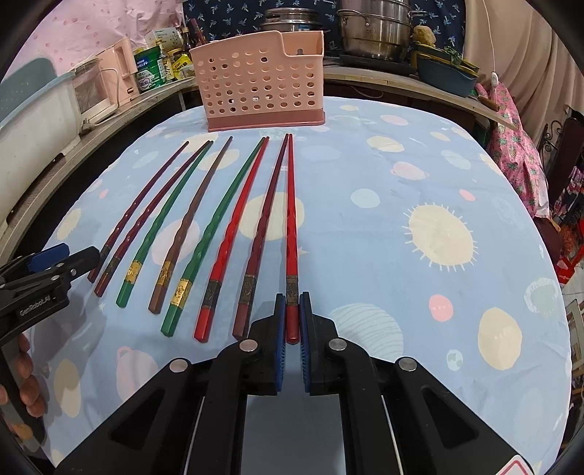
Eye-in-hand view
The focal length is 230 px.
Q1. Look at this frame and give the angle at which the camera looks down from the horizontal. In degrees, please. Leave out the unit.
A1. 50

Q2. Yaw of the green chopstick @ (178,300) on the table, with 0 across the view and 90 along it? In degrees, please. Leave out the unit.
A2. 69

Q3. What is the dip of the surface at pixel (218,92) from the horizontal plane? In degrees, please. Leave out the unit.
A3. 89

